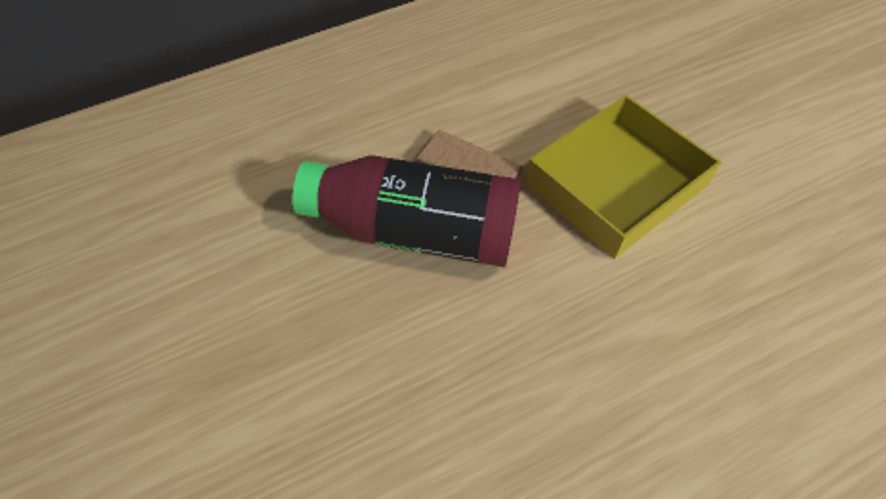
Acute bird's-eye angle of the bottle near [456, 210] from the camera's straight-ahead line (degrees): 83
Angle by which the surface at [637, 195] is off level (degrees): 0
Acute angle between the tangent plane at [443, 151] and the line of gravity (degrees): 90
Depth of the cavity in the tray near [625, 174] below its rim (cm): 2
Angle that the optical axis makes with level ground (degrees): 57
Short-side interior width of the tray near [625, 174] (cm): 7
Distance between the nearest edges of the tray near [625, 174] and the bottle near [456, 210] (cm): 2
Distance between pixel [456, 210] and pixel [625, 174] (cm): 13
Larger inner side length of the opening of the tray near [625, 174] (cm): 8
